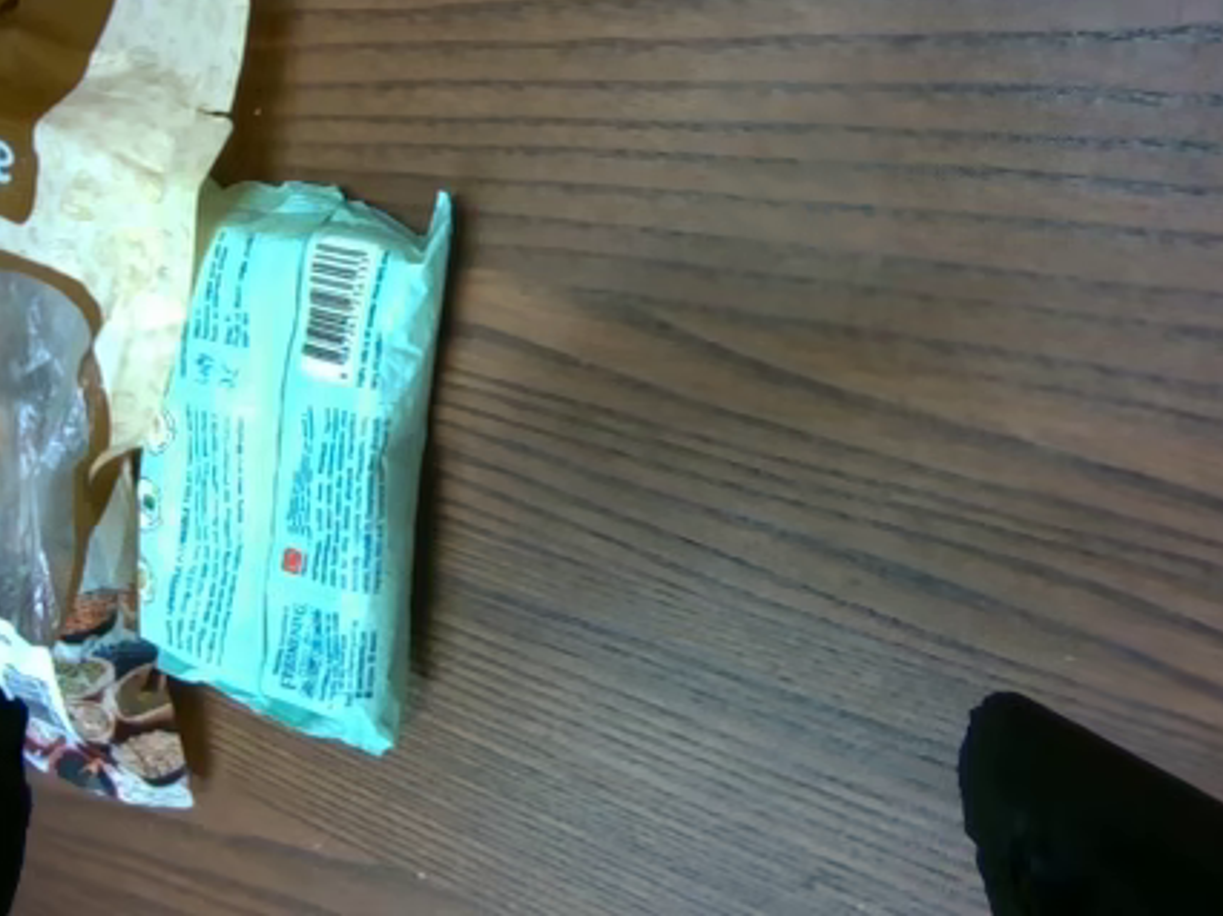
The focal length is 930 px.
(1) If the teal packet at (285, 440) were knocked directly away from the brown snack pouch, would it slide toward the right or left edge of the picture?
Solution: right
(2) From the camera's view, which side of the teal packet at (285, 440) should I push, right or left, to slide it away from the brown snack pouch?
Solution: left
